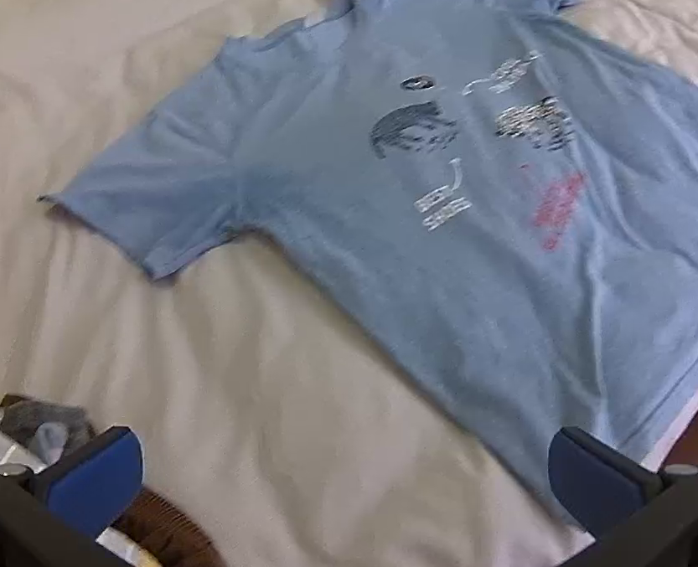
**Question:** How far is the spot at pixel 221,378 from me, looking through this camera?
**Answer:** 43.8 cm

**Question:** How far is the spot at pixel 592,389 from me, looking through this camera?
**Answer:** 41.0 cm

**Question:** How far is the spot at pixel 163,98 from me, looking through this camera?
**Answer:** 61.3 cm

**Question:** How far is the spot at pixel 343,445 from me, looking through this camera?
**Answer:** 40.6 cm

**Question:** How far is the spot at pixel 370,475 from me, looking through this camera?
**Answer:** 39.5 cm

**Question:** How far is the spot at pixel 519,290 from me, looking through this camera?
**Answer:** 45.0 cm

